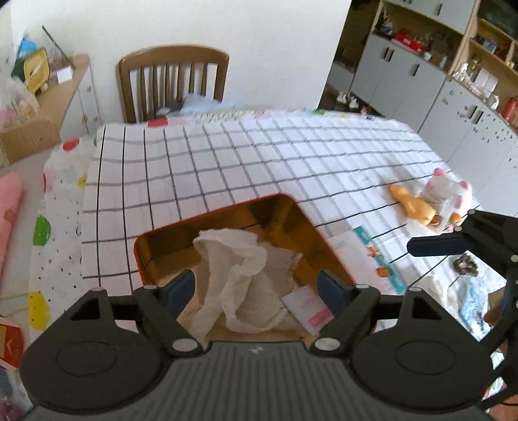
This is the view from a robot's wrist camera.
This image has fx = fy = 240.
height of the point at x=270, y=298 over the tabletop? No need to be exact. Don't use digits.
four centimetres
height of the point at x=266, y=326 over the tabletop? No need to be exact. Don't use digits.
three centimetres
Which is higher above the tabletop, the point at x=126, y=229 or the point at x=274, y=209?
the point at x=274, y=209
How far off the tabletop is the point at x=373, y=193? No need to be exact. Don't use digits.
zero centimetres
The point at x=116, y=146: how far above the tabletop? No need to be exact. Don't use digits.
two centimetres
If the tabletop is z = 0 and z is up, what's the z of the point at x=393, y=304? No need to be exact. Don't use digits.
eighteen centimetres
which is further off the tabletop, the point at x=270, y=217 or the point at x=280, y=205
the point at x=280, y=205
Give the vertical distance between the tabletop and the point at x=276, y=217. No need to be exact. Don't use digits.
two centimetres
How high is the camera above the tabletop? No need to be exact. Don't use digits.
twenty-six centimetres
